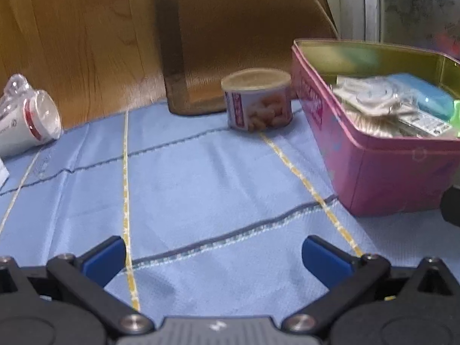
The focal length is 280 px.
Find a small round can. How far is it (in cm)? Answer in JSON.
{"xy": [258, 100], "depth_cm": 29.9}
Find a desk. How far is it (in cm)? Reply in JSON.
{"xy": [204, 185], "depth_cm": 25.0}
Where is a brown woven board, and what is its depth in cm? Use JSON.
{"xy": [241, 34], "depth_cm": 47.8}
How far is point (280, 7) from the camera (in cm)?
46.9
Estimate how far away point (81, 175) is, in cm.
29.5
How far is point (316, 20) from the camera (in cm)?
48.9
